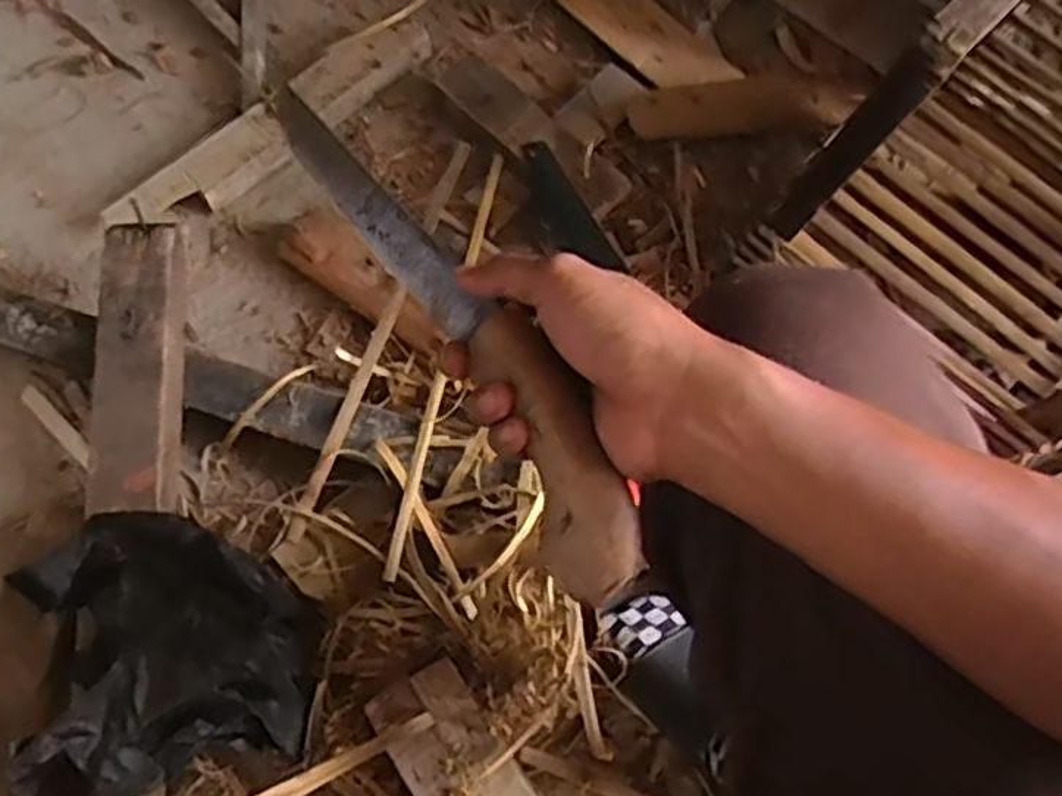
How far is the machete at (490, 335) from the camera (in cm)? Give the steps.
Edges: (285, 87), (602, 609)
True span ≈ 30.8 cm
Span in pixels = sqrt((602 - 285)^2 + (609 - 87)^2) = 611 px
Focal length ≈ 860 px
Distance from the camera = focal length * true span / span in pixels = 860 * 30.8 / 611 = 43.4 cm
